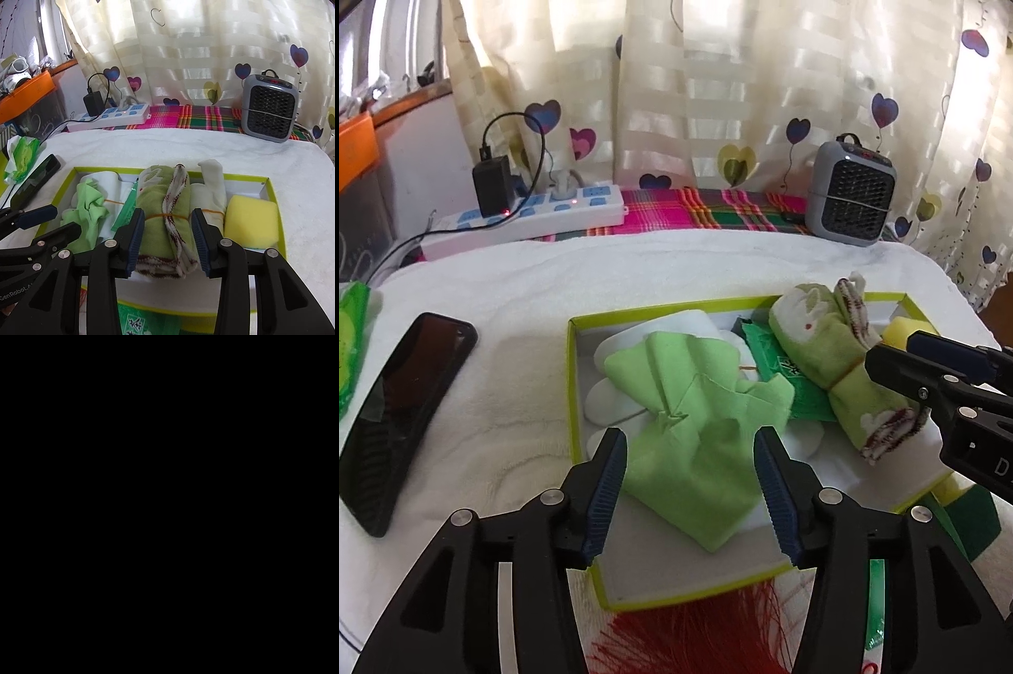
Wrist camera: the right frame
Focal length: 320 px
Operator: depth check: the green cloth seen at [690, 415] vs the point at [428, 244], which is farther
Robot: point at [428, 244]
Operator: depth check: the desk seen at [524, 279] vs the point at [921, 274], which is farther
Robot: point at [921, 274]
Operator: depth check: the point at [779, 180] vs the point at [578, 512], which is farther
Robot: point at [779, 180]
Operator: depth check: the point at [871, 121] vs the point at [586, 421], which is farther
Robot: point at [871, 121]
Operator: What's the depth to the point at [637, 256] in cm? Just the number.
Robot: 28.2
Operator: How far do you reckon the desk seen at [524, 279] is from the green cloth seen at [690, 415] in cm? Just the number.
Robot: 19.4
